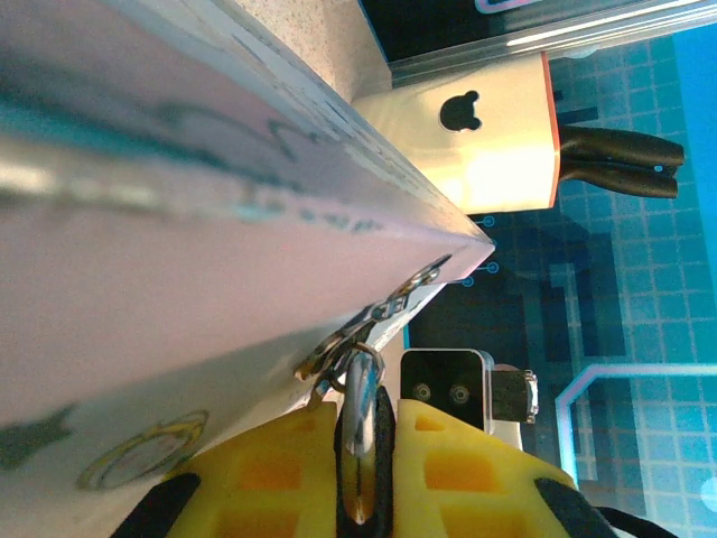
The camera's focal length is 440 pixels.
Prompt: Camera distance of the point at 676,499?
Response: approximately 0.546 m

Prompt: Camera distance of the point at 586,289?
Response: approximately 0.618 m

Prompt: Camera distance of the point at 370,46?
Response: approximately 0.585 m

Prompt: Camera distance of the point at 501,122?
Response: approximately 0.410 m

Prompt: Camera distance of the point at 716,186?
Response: approximately 0.583 m

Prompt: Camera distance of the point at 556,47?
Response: approximately 0.666 m

